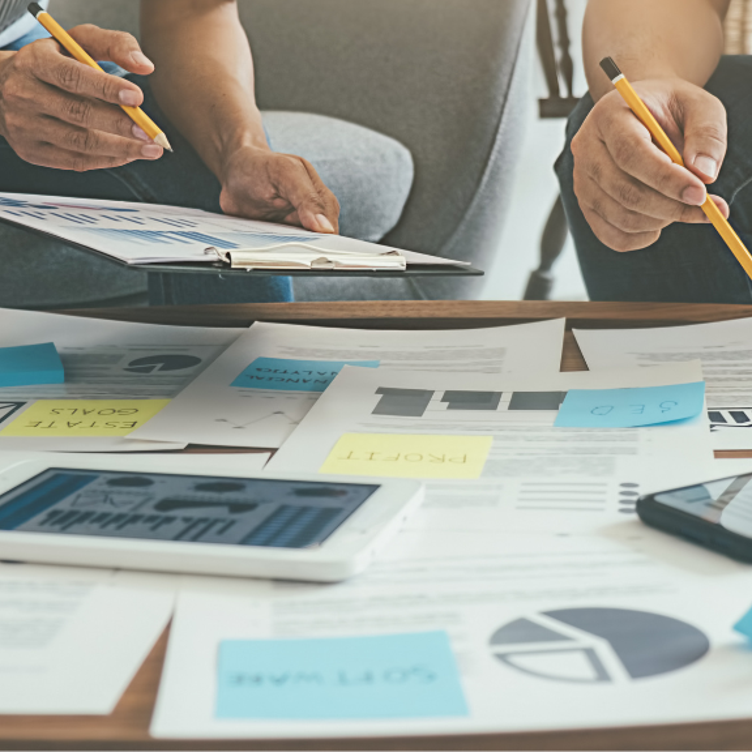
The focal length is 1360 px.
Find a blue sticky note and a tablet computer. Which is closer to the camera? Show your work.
Blue sticky note: at (340, 678), depth ≈ 39.7 cm
Tablet computer: at (166, 521), depth ≈ 47.8 cm
Depths: 39.7 < 47.8
Closer: blue sticky note
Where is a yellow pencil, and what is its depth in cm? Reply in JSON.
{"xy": [709, 205], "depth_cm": 70.6}
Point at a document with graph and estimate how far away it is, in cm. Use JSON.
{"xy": [178, 231], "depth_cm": 69.6}
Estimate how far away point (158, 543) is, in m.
0.460
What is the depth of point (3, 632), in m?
0.423
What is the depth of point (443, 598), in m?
0.440
